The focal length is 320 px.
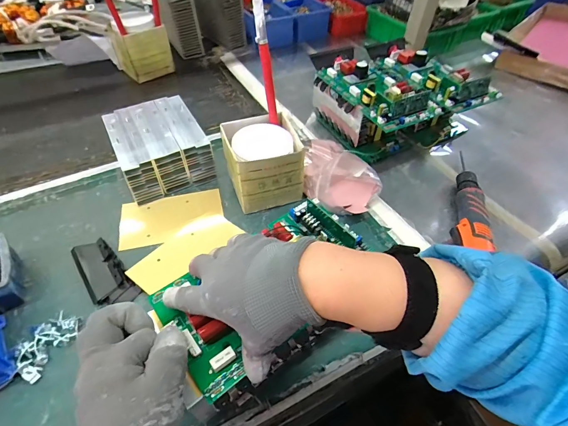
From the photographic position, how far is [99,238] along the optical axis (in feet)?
1.612

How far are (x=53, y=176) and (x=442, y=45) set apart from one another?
95.7cm

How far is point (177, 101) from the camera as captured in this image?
60.3cm

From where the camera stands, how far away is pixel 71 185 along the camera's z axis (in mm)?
577

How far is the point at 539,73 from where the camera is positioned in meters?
0.741

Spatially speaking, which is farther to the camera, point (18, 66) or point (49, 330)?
point (18, 66)

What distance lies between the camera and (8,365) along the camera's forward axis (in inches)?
14.51

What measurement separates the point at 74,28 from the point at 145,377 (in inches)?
37.99

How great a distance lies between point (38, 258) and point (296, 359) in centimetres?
39.5

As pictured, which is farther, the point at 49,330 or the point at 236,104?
the point at 236,104

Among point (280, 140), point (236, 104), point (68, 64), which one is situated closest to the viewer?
point (280, 140)

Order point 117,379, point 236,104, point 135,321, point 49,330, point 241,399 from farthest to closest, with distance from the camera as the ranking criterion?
point 236,104 > point 49,330 > point 241,399 > point 135,321 > point 117,379

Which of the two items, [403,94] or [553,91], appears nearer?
[403,94]

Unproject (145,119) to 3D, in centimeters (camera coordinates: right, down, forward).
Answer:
(-24.2, -16.4, 56.7)

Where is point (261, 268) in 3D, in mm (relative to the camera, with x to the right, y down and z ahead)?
(-16, 40, 236)

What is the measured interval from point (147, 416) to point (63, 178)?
0.516 m

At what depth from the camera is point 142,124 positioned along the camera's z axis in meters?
0.556

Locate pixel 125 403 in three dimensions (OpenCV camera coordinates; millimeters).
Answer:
(-109, 130, 223)

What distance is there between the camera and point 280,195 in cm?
53.0

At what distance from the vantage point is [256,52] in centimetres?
94.0

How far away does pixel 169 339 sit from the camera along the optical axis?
0.255 m

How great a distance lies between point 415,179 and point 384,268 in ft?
1.332

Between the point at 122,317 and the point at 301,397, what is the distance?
21.7 centimetres
